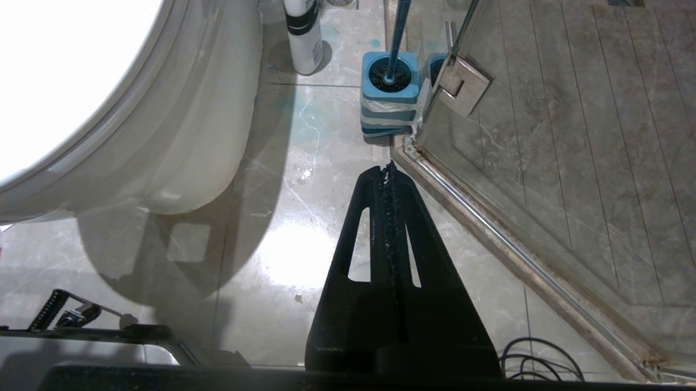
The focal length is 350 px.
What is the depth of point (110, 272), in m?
0.659
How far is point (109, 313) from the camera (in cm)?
63.6
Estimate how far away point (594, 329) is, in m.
0.591
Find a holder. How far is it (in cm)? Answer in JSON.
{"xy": [389, 81], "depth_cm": 62.1}
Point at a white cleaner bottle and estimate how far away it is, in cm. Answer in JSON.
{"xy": [304, 38], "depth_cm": 70.8}
